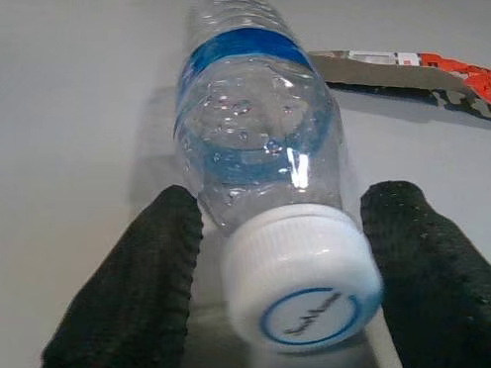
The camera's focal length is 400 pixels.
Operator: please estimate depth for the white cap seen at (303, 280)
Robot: 7.0 cm
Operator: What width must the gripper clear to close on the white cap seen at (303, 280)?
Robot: 2.9 cm
